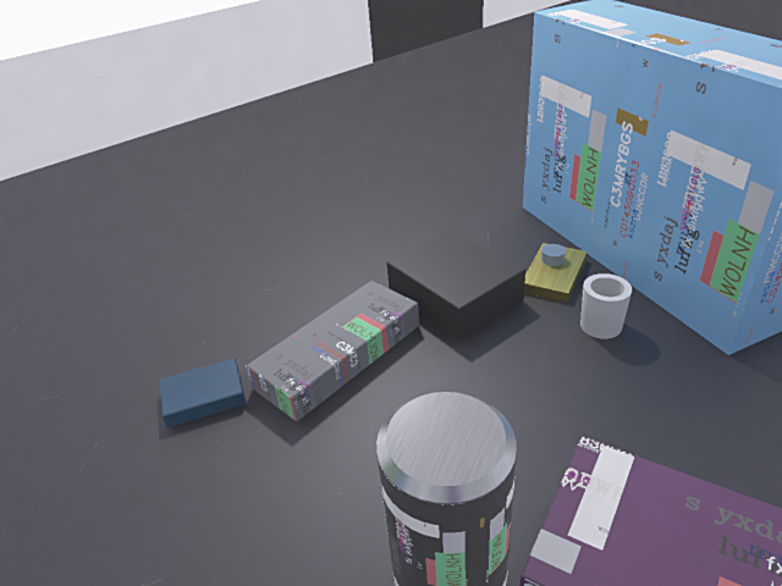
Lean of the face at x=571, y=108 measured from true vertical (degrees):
0
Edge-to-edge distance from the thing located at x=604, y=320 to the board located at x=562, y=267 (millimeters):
20
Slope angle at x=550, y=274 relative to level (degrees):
0
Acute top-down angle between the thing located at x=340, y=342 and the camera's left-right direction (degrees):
47
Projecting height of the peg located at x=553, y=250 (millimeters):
10
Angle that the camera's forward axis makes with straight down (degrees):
53
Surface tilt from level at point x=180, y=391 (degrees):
0
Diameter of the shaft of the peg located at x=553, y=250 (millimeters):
20
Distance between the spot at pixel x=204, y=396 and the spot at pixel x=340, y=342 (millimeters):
101
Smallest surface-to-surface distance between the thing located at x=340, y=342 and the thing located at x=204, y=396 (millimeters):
6
